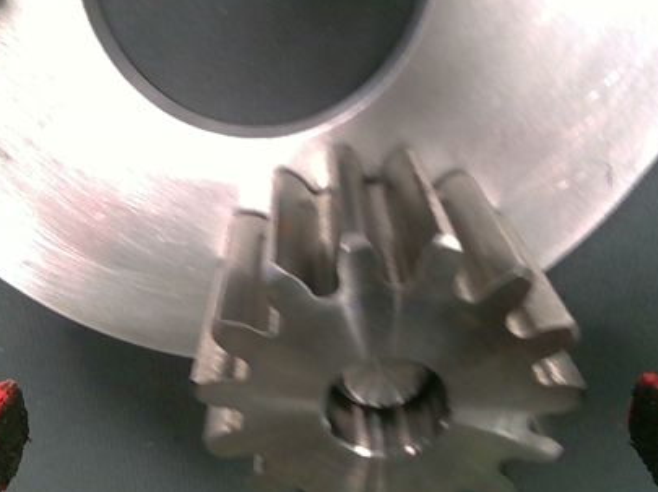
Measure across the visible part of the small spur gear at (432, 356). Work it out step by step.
True span ≈ 5.0 cm
Opposite edges: (215, 298), (581, 396)
Span in the image = √((581 - 215)² + (396 - 298)²) = 379 px
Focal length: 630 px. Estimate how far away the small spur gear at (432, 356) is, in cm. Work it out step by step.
Depth = focal length · true span / span in the image = 630 · 5.0 / 379 = 8.3 cm
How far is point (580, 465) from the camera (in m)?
0.134
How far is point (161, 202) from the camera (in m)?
0.102
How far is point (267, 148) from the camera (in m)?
0.098
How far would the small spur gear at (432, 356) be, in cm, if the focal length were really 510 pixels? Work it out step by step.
Depth = focal length · true span / span in the image = 510 · 5.0 / 379 = 6.7 cm
